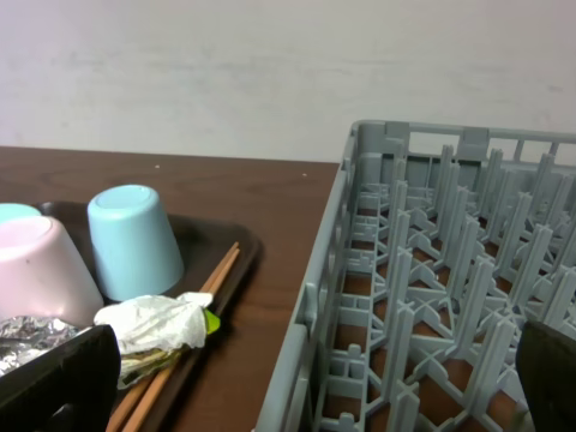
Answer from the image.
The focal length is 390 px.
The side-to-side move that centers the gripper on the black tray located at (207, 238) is 0.12 m to the left.
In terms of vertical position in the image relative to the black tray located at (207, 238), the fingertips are further down.
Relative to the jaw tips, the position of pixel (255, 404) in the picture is lower.
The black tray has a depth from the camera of 0.42 m.
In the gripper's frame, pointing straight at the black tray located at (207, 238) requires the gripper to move down.
